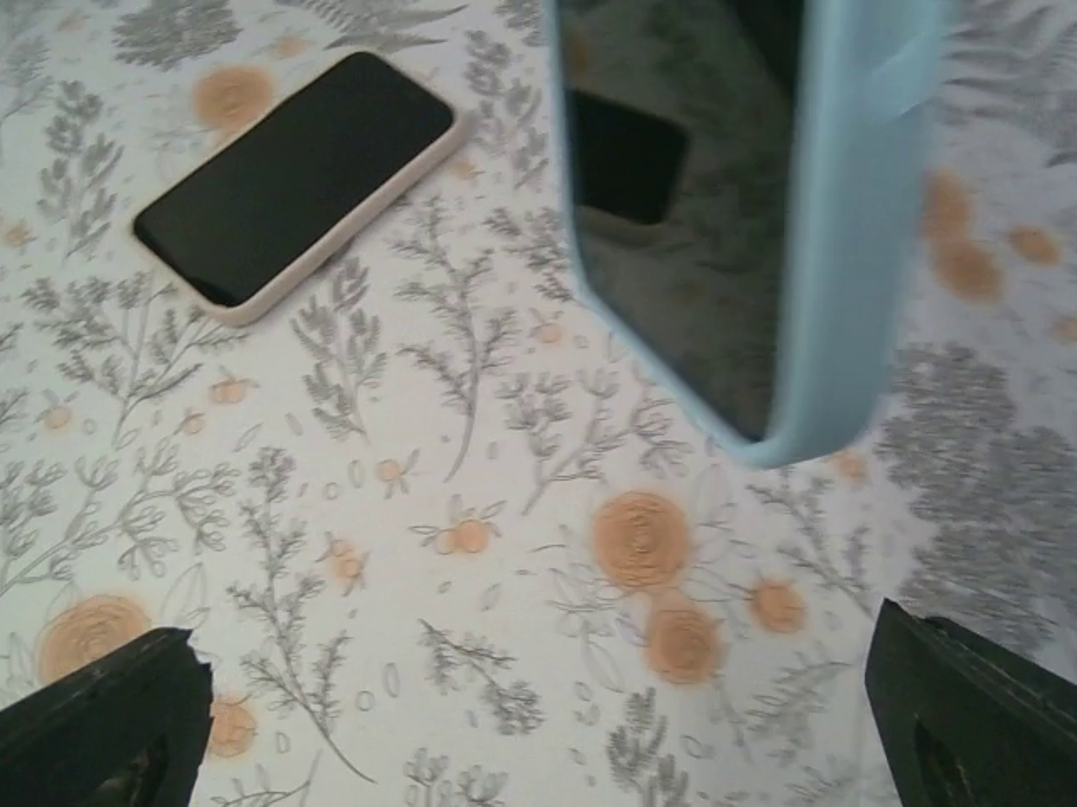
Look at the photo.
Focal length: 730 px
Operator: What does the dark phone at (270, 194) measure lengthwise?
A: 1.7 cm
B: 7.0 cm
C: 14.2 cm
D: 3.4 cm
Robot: C
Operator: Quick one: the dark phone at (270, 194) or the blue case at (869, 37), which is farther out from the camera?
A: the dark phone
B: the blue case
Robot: A
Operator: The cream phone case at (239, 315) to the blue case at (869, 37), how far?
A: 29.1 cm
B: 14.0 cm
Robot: A
